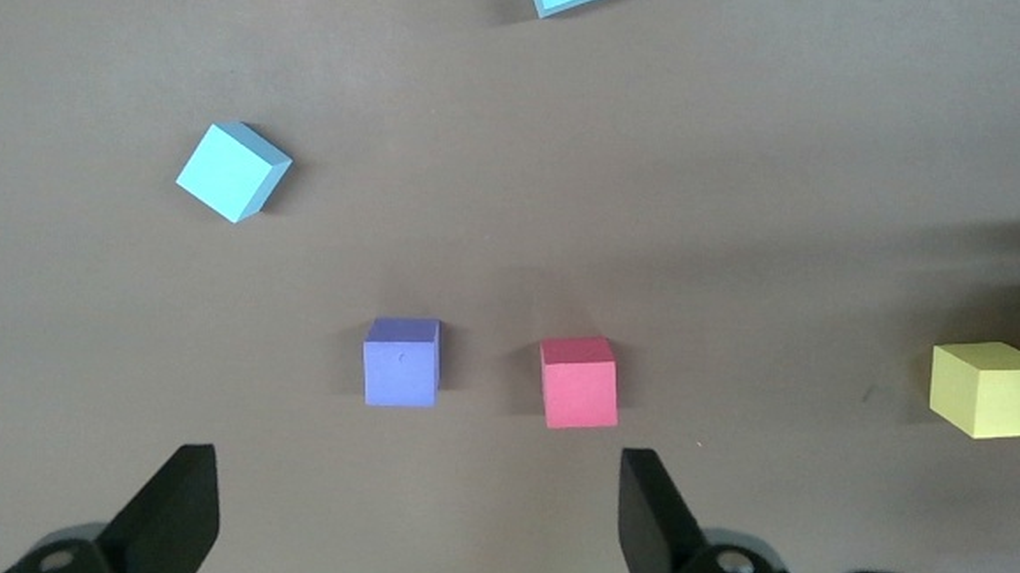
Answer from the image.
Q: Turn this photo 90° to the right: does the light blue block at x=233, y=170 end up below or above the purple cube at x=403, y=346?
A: Above
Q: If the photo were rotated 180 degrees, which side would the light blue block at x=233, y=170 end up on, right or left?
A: Right
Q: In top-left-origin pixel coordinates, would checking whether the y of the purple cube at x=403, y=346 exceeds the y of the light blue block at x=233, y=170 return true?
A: Yes
